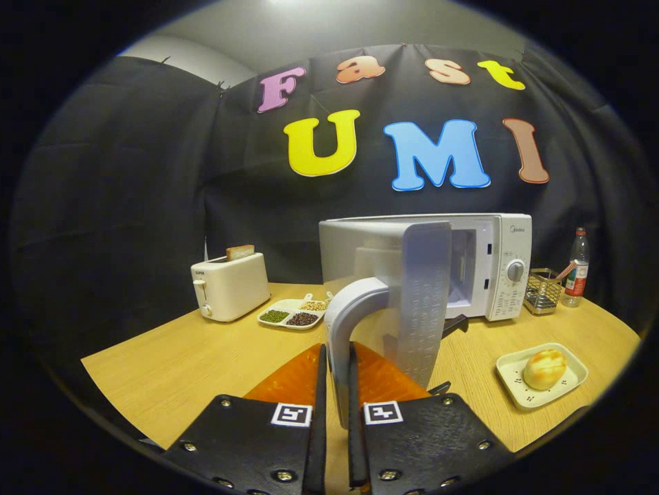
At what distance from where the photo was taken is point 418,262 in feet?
0.335

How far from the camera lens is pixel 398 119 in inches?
26.19

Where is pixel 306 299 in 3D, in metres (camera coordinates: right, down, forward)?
(-0.065, 0.166, 0.611)

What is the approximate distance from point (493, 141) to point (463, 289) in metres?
0.618

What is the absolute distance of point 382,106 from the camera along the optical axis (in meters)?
0.680

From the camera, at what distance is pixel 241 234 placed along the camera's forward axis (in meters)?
0.897

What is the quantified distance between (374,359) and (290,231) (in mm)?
761

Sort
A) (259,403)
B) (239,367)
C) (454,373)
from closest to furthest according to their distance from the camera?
(259,403)
(454,373)
(239,367)

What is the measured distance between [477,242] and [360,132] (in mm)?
618

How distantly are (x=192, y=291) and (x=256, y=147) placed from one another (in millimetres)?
770

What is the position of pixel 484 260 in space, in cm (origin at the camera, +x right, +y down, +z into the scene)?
(28.7, 2.6, 34.7)

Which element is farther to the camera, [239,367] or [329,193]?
[329,193]

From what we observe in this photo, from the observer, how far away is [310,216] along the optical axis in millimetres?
804

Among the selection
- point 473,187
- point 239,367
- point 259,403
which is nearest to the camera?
point 259,403

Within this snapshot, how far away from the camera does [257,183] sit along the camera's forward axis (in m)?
0.851

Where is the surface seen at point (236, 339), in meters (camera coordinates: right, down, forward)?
(-0.203, 0.224, 0.417)

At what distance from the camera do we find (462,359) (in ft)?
0.865

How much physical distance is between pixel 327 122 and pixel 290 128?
16.0cm

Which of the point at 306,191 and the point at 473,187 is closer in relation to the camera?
the point at 473,187

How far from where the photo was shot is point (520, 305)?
0.305m

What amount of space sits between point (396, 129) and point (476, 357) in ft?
2.615

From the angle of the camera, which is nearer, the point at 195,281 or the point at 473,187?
the point at 195,281

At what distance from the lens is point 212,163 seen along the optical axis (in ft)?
2.982
